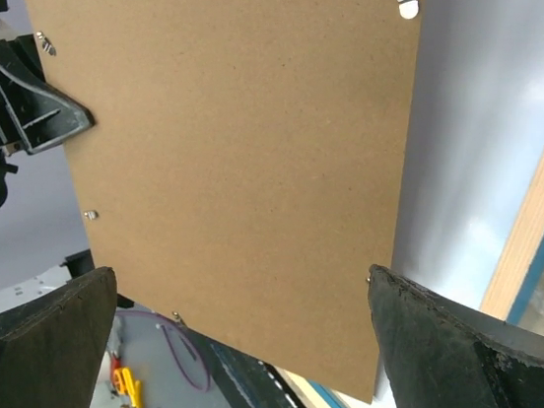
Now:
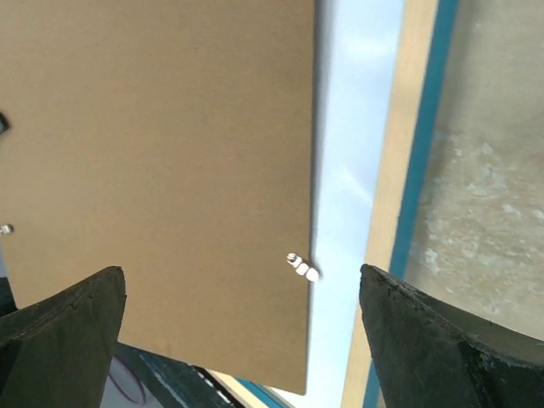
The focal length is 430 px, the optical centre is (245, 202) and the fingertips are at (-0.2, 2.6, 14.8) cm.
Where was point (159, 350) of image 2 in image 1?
[229, 342]
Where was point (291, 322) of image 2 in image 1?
[364, 339]
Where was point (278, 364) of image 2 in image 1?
[348, 373]
